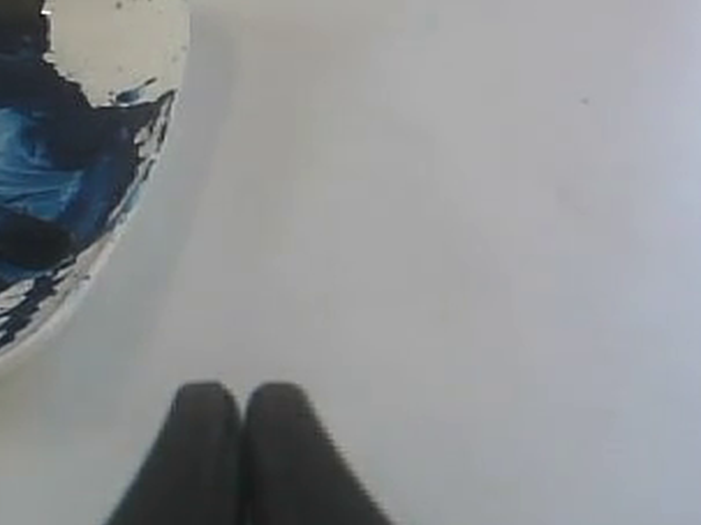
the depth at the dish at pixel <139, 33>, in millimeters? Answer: The dish at pixel <139, 33> sits about 442 mm away.
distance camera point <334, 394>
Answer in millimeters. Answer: It's about 322 mm away.
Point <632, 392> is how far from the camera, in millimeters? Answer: Approximately 323 mm.
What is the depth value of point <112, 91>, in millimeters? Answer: The depth is 428 mm.
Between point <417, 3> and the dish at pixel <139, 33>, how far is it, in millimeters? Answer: 121 mm
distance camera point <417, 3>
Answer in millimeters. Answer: 485 mm.
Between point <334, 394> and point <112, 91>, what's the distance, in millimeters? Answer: 171 mm or so.
